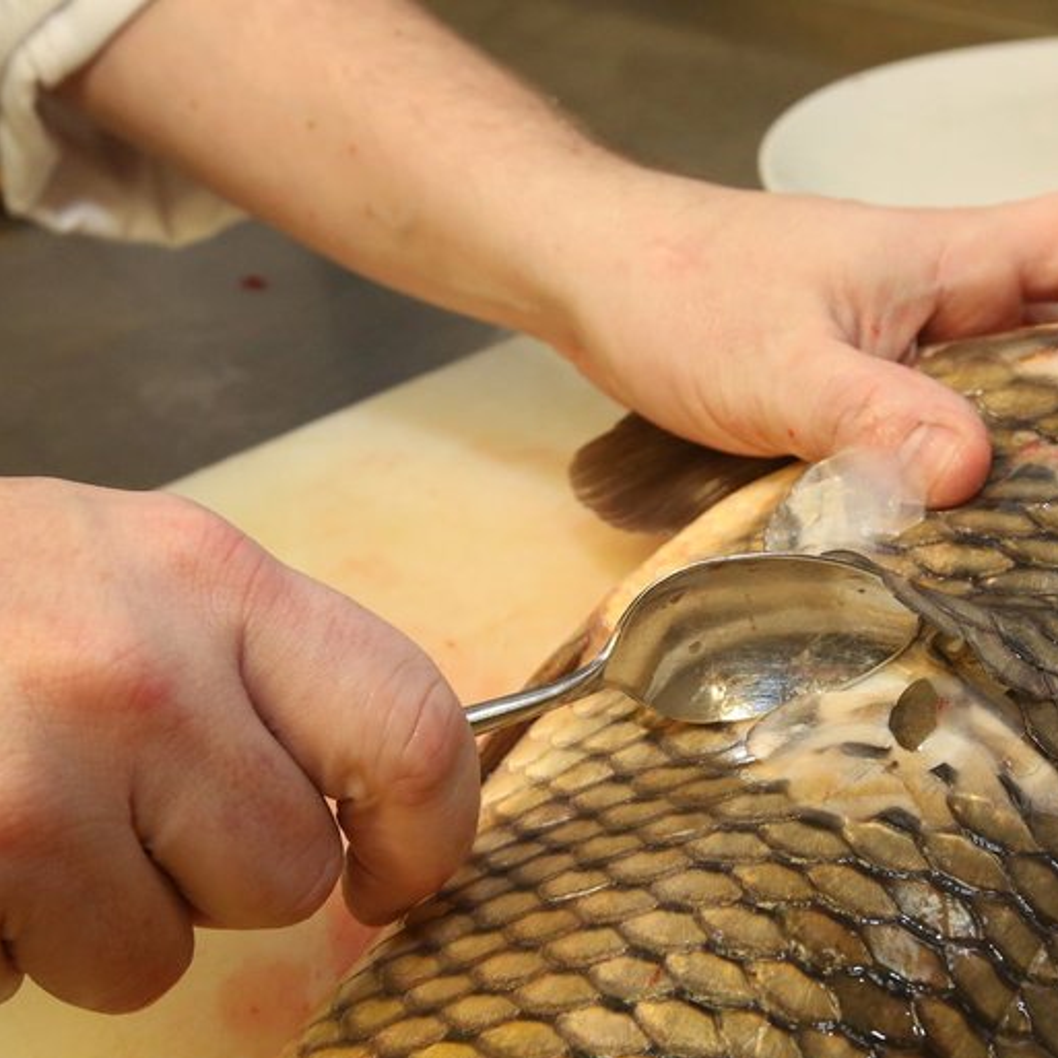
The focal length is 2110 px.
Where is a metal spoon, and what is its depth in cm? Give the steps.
Position in the image: (735, 640)
Endpoints: (467, 710), (900, 603)
Apparent span = √((900 - 467)² + (710 - 603)²) = 446 px
Real span ≈ 8.9 cm
Distance = focal length × real span / apparent span = 2110 × 8.9 / 446 = 42.1 cm
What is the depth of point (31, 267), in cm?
78.6
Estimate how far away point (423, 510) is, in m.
0.585
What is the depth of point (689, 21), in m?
1.009
